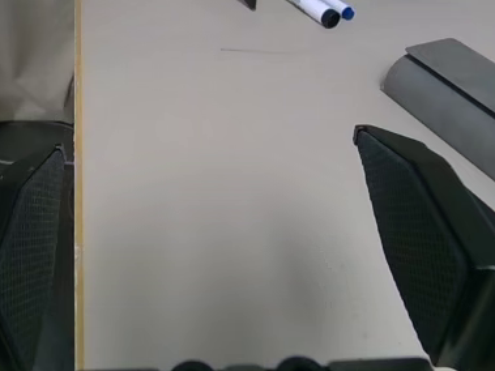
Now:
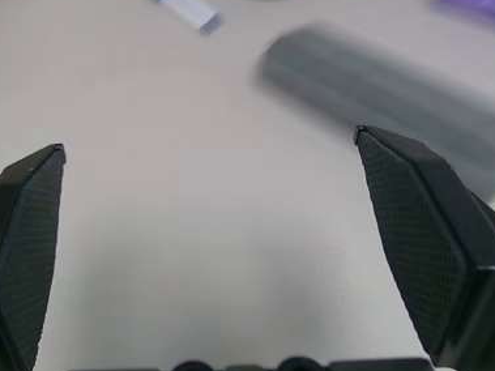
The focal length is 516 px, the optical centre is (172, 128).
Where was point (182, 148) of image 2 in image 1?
[293, 152]
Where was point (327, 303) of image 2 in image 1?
hidden
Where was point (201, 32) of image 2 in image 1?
[322, 28]
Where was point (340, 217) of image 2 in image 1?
hidden
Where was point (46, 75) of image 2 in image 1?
[162, 51]
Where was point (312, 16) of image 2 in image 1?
[443, 28]
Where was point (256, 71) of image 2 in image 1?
[377, 81]
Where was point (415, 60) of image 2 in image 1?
out of view
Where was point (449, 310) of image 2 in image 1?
on the gripper
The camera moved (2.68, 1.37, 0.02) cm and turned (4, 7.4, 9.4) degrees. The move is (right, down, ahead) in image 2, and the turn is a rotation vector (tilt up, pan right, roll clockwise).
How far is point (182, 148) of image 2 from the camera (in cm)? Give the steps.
Same point in image 1: (293, 152)
Lens distortion: small
Corrected for the turn = (293, 152) rotated by (-4, -7.4, -9.4) degrees = (230, 173)
Shift in x = 230 - 182 = 48 px
Pixels from centre = 230 - 172 = 58 px
Depth = (focal length * move right - pixels from centre * move ahead) / shift = (516 * 2.68 - 58 * 0.02) / 48 = (1382.88 - 1.16) / 48 = 1381.72 / 48 = 28.8 cm
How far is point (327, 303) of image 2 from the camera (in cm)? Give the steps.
Same point in image 1: hidden, so can't triangulate
Depth by eye: about 20.7 cm
